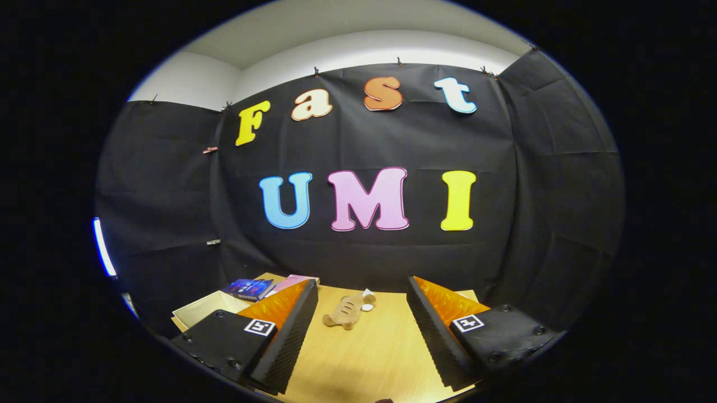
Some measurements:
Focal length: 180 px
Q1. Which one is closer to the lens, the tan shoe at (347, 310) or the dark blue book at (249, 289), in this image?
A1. The tan shoe

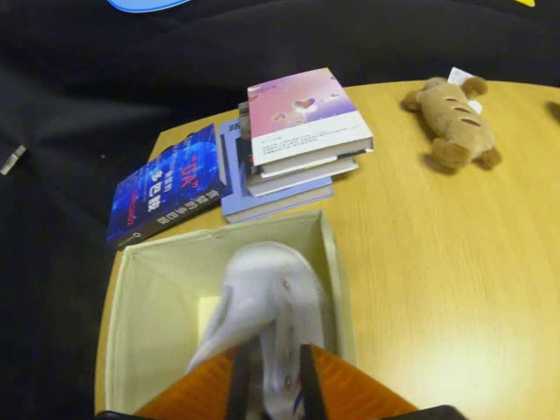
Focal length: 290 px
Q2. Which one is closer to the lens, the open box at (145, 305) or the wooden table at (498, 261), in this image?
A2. The open box

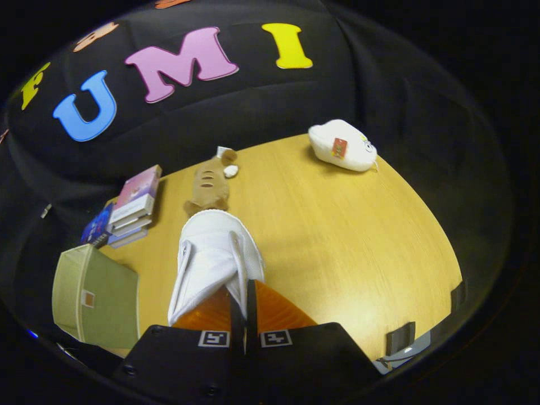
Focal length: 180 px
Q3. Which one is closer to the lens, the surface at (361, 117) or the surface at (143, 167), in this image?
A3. The surface at (143, 167)

